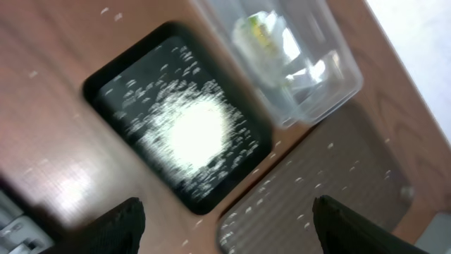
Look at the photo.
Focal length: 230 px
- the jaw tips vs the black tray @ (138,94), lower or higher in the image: lower
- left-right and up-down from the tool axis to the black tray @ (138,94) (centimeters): left: 14.4; down: 4.3
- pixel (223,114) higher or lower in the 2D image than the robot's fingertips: higher
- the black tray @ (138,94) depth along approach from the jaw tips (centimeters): 28.6
